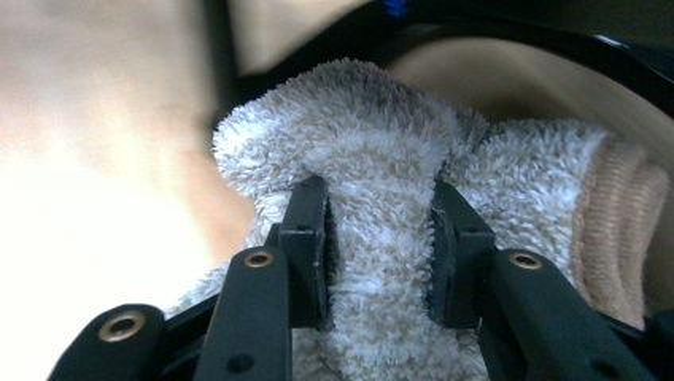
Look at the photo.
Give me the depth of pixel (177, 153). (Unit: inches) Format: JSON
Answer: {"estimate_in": 5.5}
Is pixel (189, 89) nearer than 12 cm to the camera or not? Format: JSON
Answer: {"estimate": false}
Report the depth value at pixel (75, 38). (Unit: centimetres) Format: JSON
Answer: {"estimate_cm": 16.9}
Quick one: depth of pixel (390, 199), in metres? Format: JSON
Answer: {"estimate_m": 0.090}
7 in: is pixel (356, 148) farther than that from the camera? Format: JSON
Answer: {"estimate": false}
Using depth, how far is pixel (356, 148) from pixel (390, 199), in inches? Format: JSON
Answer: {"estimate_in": 0.7}
